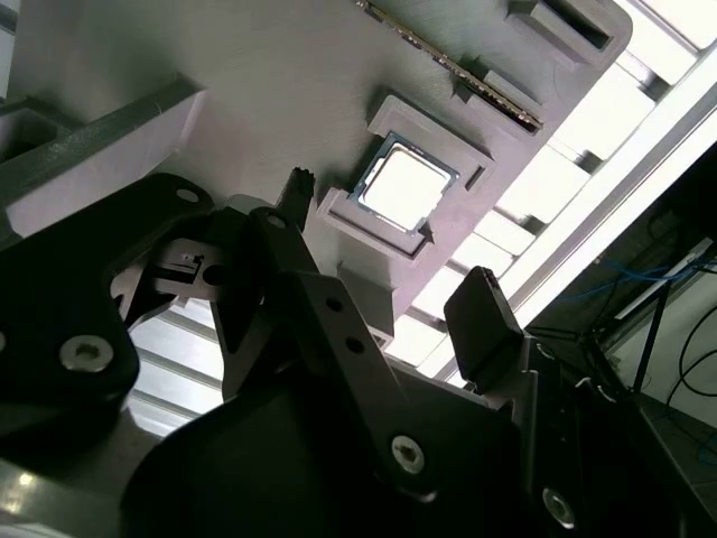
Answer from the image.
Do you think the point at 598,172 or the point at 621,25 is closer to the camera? the point at 621,25
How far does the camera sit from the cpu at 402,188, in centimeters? 20 centimeters
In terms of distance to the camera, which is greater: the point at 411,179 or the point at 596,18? the point at 411,179
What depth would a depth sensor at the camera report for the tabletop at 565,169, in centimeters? 21 centimeters
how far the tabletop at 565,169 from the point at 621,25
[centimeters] 7 centimeters
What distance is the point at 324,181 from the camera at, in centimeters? 21 centimeters
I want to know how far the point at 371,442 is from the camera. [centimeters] 6 centimeters
